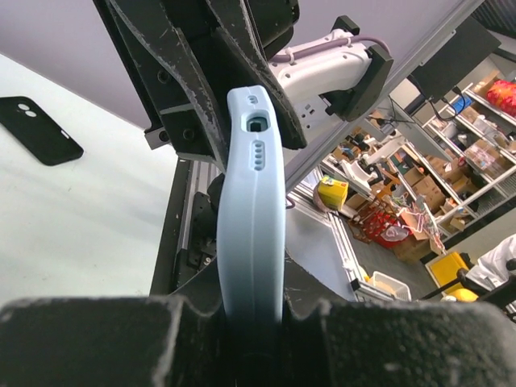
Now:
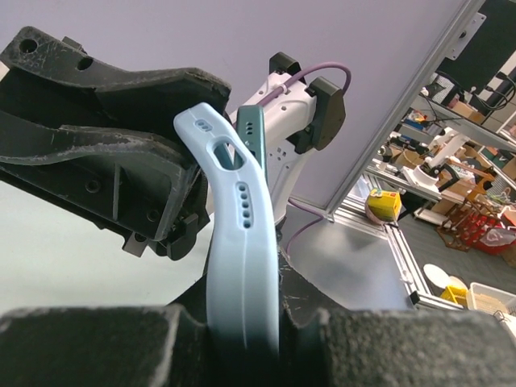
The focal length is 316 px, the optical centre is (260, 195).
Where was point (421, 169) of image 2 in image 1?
[358, 165]
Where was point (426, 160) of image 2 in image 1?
[364, 156]
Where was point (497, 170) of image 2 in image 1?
[400, 176]
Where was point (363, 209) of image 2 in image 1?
[311, 195]
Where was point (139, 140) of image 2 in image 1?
moved
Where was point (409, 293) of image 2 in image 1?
[349, 280]
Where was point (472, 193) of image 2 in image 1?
[381, 192]
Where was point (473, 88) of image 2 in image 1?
[431, 97]
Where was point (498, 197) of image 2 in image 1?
[398, 199]
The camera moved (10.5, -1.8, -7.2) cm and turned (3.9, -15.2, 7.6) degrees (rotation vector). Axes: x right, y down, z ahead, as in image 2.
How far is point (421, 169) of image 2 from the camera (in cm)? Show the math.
Same point in image 1: (358, 165)
Lens distortion: small
Corrected for the turn = (358, 165) rotated by (-3.9, 15.2, -7.6) degrees = (455, 164)
Disparity in x = 455 - 421 = 34 px
Pixels from centre = 455 - 260 = 195 px
Depth = (focal length * move right - pixels from centre * move ahead) / disparity = (316 * 10.5 - 195 * (-7.2)) / 34 = (3318 - (-1404)) / 34 = 4722 / 34 = 138.9 cm
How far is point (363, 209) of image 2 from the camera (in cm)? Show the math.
Same point in image 1: (311, 195)
Lens distortion: small
Corrected for the turn = (311, 195) rotated by (-3.9, 15.2, -7.6) degrees = (404, 204)
Disparity in x = 404 - 363 = 41 px
Pixels from centre = 404 - 260 = 144 px
Depth = (focal length * move right - pixels from centre * move ahead) / disparity = (316 * 10.5 - 144 * (-7.2)) / 41 = (3318 - (-1036.8)) / 41 = 4354.8 / 41 = 106.2 cm
